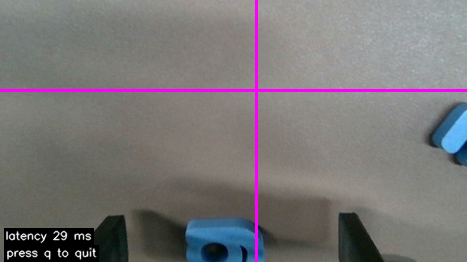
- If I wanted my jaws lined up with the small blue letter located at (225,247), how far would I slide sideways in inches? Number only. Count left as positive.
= 0.1
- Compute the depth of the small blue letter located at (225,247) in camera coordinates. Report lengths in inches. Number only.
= 6.1
